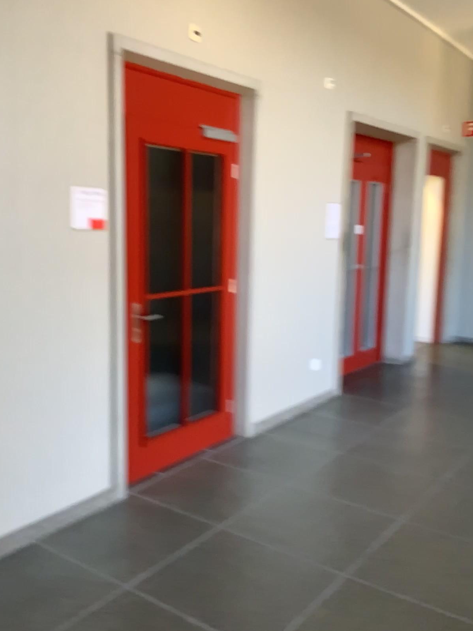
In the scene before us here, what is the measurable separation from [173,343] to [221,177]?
1174 millimetres

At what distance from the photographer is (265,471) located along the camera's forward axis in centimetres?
401

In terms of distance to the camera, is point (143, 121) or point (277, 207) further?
point (277, 207)

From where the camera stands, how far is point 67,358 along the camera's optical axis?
3.18m

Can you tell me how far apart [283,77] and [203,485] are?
284cm

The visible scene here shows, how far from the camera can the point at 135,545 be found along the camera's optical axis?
3.05m

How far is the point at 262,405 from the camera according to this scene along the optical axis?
4.67 m

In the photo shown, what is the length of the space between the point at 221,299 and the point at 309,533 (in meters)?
1.82

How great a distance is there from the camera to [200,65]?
12.3 feet

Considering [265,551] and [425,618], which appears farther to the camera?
[265,551]

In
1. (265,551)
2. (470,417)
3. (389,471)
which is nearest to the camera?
(265,551)

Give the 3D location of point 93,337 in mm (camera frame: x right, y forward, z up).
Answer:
(-748, 3325, -117)

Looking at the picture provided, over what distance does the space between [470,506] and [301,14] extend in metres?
3.53

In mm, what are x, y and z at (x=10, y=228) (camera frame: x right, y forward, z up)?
(-1012, 2827, 391)

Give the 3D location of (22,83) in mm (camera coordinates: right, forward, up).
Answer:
(-949, 2791, 1032)

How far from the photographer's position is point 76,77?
3.03 m

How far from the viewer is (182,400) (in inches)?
171

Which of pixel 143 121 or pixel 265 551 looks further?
pixel 143 121

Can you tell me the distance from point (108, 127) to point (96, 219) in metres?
0.48

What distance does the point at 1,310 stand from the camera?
284 cm

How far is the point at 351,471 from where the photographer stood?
4.04 metres

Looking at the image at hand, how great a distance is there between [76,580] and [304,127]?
11.5ft

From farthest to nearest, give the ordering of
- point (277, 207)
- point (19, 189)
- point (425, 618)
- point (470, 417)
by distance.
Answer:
point (470, 417), point (277, 207), point (19, 189), point (425, 618)
